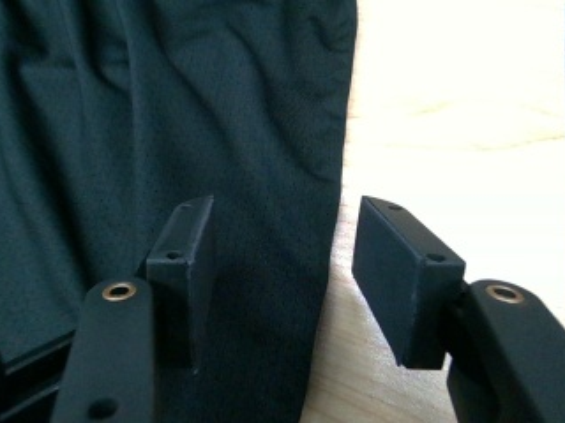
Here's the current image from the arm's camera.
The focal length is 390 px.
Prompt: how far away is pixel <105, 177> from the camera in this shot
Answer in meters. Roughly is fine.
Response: 0.12 m

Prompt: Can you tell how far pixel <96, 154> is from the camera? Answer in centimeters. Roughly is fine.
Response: 12 cm

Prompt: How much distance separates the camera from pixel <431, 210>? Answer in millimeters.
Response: 131 mm

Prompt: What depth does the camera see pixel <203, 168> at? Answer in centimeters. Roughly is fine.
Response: 12 cm

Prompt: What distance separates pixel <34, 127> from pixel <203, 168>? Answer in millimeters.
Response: 66 mm

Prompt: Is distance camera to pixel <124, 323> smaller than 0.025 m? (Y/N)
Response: N

